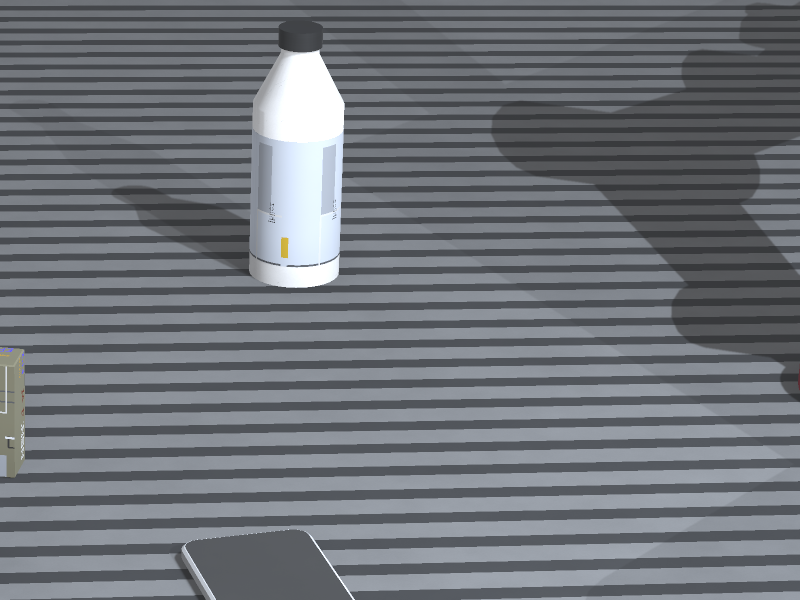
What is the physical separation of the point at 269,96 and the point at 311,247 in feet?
0.356

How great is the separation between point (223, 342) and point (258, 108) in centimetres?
17.0

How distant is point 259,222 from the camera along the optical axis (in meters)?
2.249

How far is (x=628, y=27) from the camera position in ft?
9.330

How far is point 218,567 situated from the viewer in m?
1.839

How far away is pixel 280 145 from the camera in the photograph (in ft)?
7.277

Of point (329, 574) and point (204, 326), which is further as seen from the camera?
point (204, 326)

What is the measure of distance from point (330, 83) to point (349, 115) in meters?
0.372

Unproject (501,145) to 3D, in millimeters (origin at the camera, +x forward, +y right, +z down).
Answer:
(2545, 78, -119)

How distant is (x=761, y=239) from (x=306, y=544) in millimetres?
622

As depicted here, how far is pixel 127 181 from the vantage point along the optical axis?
243.8 centimetres

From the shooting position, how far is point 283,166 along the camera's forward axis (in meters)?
2.223

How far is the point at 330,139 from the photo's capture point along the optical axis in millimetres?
2225

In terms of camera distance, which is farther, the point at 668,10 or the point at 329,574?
the point at 668,10

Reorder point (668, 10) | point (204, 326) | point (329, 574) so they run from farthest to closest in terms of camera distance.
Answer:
1. point (668, 10)
2. point (204, 326)
3. point (329, 574)

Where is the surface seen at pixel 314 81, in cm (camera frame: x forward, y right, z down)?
(221.4, -5.7, -14.7)

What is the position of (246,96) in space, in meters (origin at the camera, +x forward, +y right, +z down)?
(2.631, -0.122, -0.162)

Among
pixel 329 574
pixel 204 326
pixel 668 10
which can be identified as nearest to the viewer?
pixel 329 574

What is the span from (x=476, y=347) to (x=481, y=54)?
63.4 centimetres

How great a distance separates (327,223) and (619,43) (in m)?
0.624

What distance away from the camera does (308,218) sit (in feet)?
7.339

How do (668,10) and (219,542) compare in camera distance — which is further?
(668,10)

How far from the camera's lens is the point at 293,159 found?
2220 millimetres
